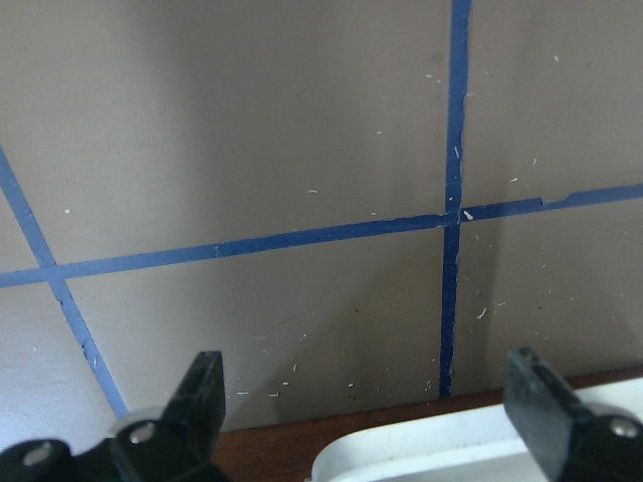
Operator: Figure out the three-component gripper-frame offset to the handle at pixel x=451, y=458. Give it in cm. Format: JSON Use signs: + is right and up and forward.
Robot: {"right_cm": 4.1, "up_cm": -6.4, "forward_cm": 3.3}
